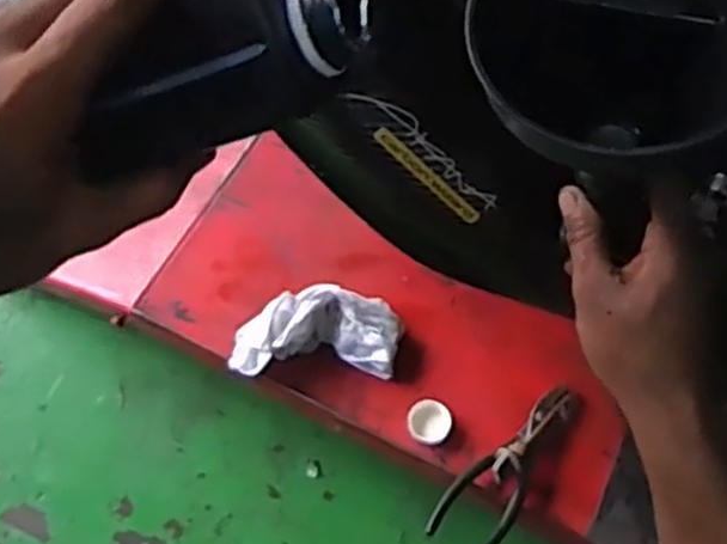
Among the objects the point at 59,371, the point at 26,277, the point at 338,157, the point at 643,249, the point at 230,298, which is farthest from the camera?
the point at 59,371

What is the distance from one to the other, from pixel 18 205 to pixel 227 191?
67.0 cm

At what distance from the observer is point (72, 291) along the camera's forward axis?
929 mm

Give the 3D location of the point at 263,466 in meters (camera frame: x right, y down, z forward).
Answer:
(-0.109, 0.214, 0.969)

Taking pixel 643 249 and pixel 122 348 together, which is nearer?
pixel 643 249

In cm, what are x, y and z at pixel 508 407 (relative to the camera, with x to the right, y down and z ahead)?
(14.0, 13.0, 83.8)

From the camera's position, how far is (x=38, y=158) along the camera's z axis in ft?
0.97

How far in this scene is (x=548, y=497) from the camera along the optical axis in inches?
31.76

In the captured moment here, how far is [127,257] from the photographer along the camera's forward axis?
923mm

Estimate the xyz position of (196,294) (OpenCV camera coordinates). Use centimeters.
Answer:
(-17.2, 2.3, 90.7)

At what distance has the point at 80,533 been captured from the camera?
94.4cm

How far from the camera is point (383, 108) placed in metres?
0.48

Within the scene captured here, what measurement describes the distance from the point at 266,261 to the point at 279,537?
29.3 cm

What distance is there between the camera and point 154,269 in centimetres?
92.1

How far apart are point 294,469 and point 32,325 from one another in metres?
0.36

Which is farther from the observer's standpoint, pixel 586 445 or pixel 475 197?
pixel 586 445

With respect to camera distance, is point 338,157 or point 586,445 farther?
point 586,445

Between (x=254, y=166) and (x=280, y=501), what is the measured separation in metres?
0.37

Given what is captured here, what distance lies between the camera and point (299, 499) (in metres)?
0.95

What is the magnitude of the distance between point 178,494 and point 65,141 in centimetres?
72.2

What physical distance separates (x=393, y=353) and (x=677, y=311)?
0.42 metres

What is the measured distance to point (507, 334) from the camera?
0.87 m

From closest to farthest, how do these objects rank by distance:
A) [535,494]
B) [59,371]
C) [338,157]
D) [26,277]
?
[26,277] → [338,157] → [535,494] → [59,371]
